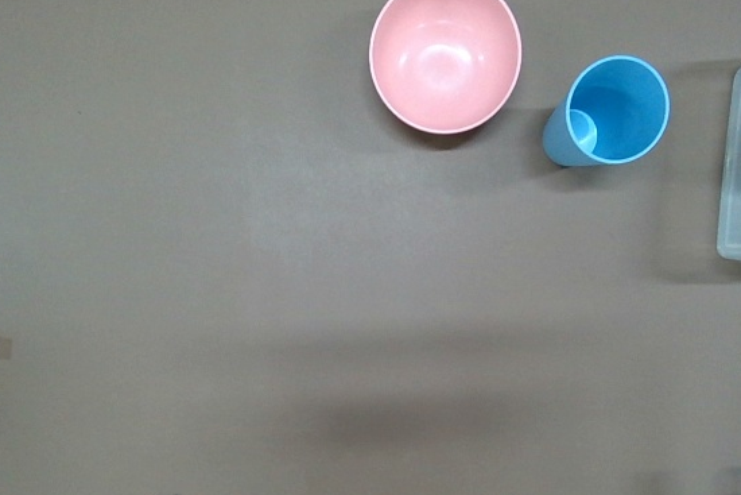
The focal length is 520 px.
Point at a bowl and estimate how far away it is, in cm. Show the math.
Location: (443, 50)
Endpoints: (369, 64), (520, 64)
Span in the image = 520 - 369 = 151 px
Real span ≈ 13.6 cm
Distance from the camera = focal length * real span / span in the image = 520 * 13.6 / 151 = 46.8 cm
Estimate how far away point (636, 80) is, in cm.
42.7
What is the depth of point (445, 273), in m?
0.54
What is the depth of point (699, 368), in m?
0.55
